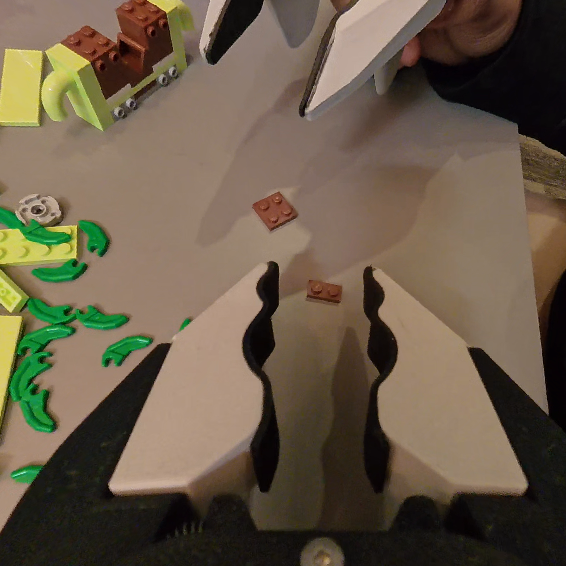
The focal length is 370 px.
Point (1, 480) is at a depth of 14 cm.
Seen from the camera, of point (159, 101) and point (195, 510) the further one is point (159, 101).
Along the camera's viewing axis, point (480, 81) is 23 cm out.
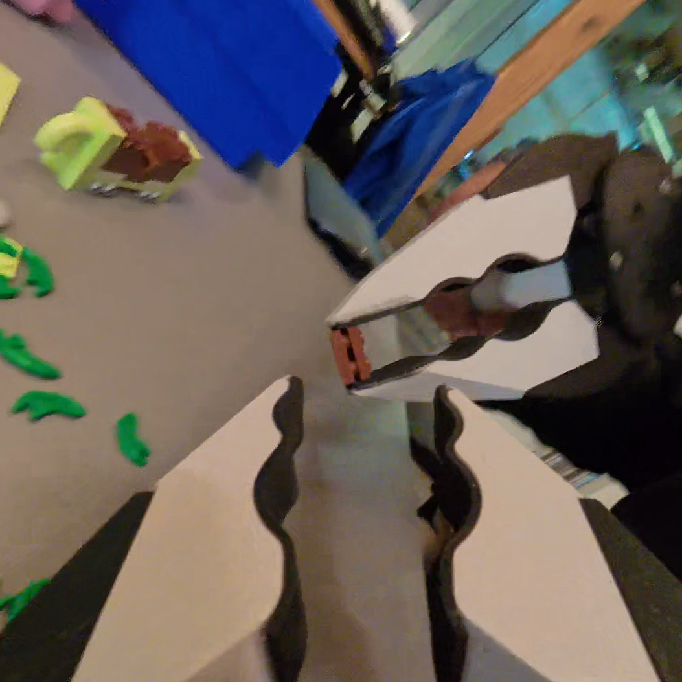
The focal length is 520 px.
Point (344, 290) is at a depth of 46 cm.
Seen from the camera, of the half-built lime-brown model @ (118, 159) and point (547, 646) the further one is the half-built lime-brown model @ (118, 159).
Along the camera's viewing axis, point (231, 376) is 24 cm out.
